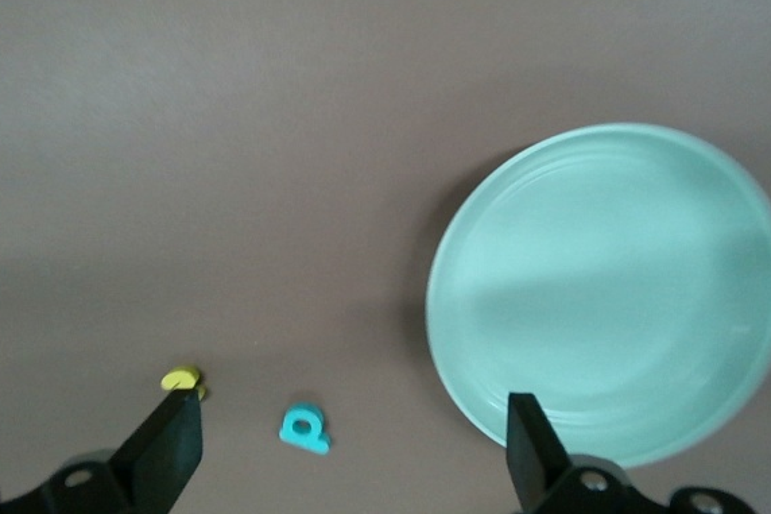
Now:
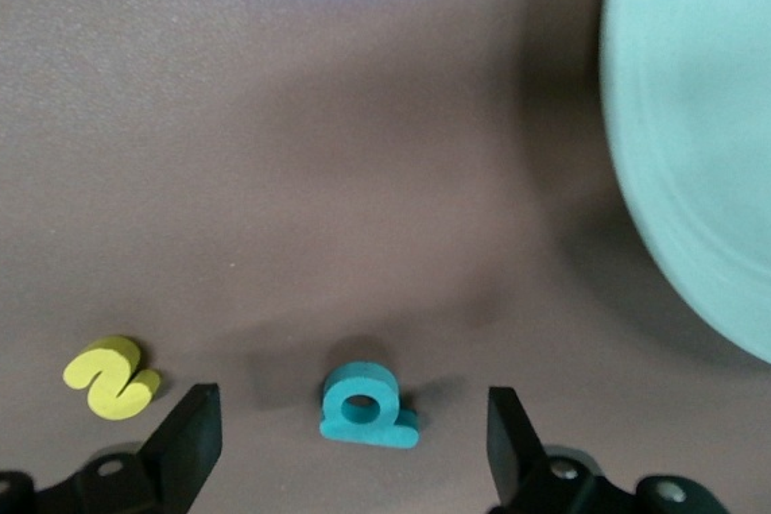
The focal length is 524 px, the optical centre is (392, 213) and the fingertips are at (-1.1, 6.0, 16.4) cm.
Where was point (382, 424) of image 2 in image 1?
[311, 437]
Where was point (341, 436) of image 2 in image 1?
[289, 440]
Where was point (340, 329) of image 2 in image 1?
[300, 384]
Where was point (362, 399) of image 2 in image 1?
[303, 422]
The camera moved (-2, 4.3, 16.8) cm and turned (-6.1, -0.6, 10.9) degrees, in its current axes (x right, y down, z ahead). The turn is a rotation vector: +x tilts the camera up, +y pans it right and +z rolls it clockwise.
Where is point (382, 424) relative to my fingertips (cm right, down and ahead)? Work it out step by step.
Same point in image 1: (311, 437)
Lens distortion: small
Corrected for the turn = (311, 437) rotated by (6.1, 0.6, -10.9) degrees = (357, 384)
Disparity in y = 384 - 424 = -40 px
Pixels from centre = 384 - 213 = 171 px
Depth = (focal length * move down - pixels from centre * move ahead) / disparity = (524 * 4.3 - 171 * 16.8) / (-40) = (2253.2 - 2872.8) / (-40) = -619.6 / (-40) = 15.5 cm
Right of the camera = (x - centre x) * depth / focal length = (382 - 392) * 15.5 / 524 = -0.3 cm
Down from the camera = (y - centre y) * depth / focal length = (424 - 213) * 15.5 / 524 = 6.2 cm
Offset = (right, down, depth) - fingertips = (-0.3, 6.2, 15.5) - (-1.1, 6.0, 16.4) = (0.8, 0.2, -0.9) cm
Between the fingers? yes
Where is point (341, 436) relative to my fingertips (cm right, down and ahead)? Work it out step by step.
Same point in image 1: (289, 440)
Lens distortion: small
Corrected for the turn = (289, 440) rotated by (6.1, 0.6, -10.9) degrees = (336, 390)
Disparity in y = 390 - 436 = -46 px
Pixels from centre = 390 - 213 = 177 px
Depth = (focal length * move down - pixels from centre * move ahead) / disparity = (524 * 4.3 - 177 * 16.8) / (-46) = (2253.2 - 2973.6) / (-46) = -720.4 / (-46) = 15.7 cm
Right of the camera = (x - centre x) * depth / focal length = (341 - 392) * 15.7 / 524 = -1.5 cm
Down from the camera = (y - centre y) * depth / focal length = (436 - 213) * 15.7 / 524 = 6.7 cm
Offset = (right, down, depth) - fingertips = (-1.5, 6.7, 15.7) - (-1.1, 6.0, 16.4) = (-0.4, 0.7, -0.7) cm
Between the fingers? yes
